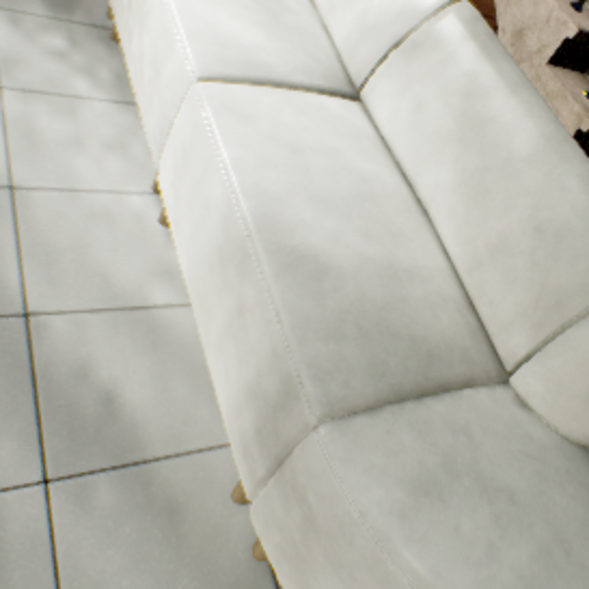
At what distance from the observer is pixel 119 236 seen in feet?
8.24

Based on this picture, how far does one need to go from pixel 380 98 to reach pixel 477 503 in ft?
4.56

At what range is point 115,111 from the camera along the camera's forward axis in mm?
2874

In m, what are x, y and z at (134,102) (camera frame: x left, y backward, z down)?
(0.63, -2.95, -0.80)

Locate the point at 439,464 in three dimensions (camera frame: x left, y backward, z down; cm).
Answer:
(-34, -161, 38)

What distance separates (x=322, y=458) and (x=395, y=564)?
0.27m

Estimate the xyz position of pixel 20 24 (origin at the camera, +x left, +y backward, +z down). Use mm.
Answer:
(1076, -2974, -1112)

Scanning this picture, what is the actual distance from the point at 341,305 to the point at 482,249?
1.52 feet

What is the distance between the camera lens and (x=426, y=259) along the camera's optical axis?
202 cm

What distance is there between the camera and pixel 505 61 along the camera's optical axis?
203cm

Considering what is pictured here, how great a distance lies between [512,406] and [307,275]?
0.65m

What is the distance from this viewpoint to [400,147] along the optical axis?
2.25 m

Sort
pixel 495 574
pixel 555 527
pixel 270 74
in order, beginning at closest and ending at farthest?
pixel 495 574
pixel 555 527
pixel 270 74

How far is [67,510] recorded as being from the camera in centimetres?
195

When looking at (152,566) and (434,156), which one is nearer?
(152,566)

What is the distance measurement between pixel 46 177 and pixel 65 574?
1289mm

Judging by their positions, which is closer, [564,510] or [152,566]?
[564,510]

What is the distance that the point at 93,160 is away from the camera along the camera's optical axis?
267 centimetres

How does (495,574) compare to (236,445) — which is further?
(236,445)

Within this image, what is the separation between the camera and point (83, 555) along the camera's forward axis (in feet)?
6.23

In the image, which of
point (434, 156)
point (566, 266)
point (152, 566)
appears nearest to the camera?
point (566, 266)

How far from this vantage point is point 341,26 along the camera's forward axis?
255cm

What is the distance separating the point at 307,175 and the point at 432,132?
437 millimetres
